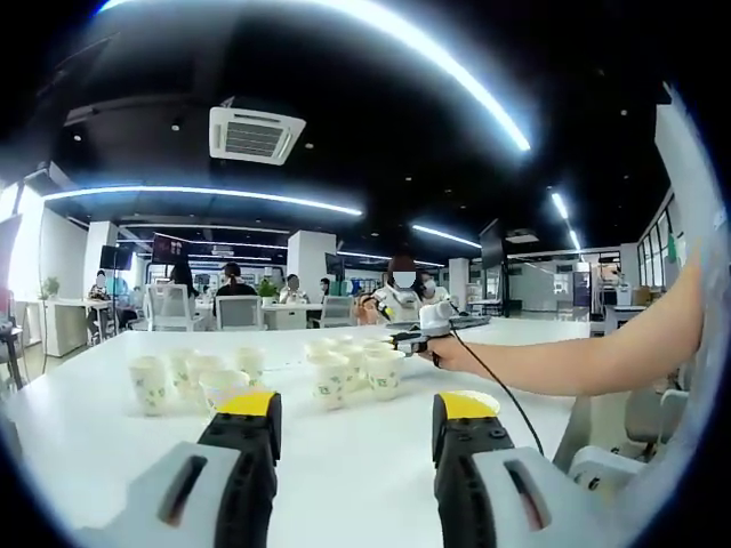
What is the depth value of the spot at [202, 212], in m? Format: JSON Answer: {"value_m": 4.25}
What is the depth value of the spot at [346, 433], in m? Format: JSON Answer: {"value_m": 0.29}
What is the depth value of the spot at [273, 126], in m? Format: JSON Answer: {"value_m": 1.80}
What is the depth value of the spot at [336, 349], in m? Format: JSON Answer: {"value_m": 0.47}
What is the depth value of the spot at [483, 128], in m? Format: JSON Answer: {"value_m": 1.98}
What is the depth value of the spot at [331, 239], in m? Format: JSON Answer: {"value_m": 6.15}
